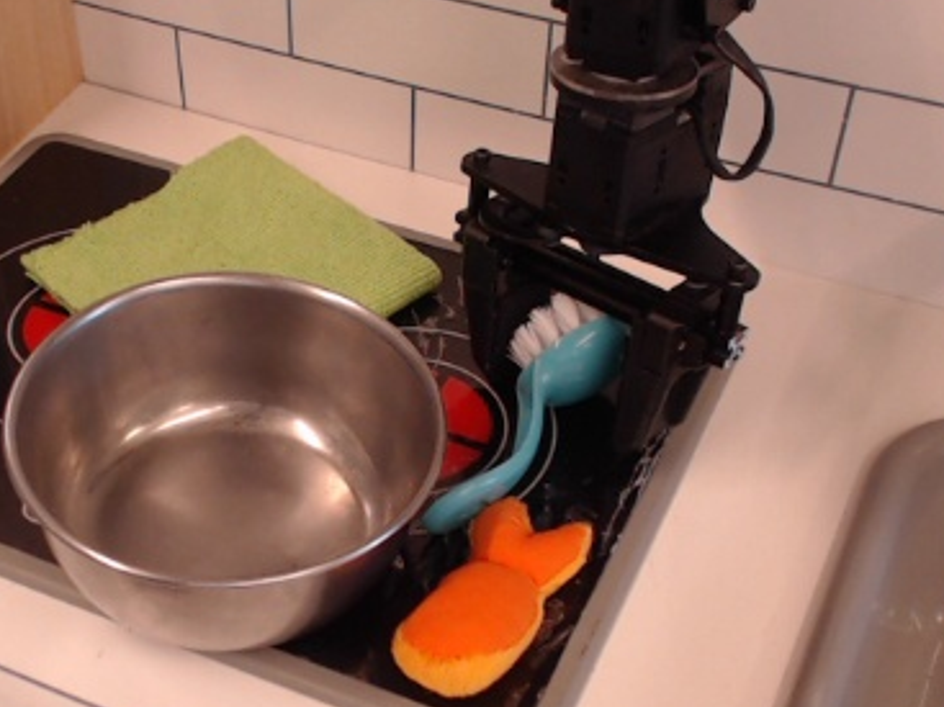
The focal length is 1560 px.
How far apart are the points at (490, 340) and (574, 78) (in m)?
0.10
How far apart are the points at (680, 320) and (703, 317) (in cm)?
0.8
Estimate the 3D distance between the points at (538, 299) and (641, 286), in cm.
5.1
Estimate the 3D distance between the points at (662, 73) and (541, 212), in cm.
5.9
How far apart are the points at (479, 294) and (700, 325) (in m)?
0.07
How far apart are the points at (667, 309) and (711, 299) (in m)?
0.01
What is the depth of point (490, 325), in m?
0.48
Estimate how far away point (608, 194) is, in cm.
43.2
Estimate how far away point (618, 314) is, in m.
0.46
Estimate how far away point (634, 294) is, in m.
0.45
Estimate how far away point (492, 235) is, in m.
0.47
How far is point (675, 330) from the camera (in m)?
0.43
